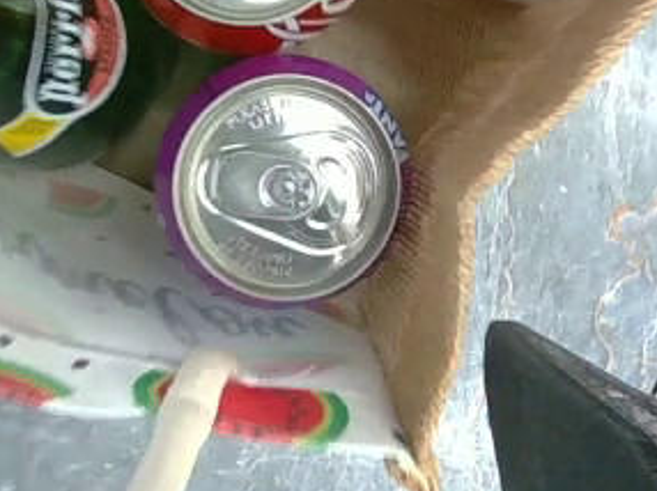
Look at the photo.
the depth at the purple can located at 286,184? 0.212m
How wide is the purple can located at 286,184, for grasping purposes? 0.059m
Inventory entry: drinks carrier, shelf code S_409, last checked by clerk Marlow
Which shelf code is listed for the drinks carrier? The listed shelf code is S_409.
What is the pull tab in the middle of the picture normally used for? Opening the can
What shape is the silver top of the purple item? Round, like a circle
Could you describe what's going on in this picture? A purple drink can stands upright near the middle, with part of a red can and a green bottle beside it. They rest in or on brown burlap-like fabric, next to white material printed with watermelon slices. A pale rod and a dark gripper finger reach in from the bottom, and a mottled blue-grey surface lies underneath.
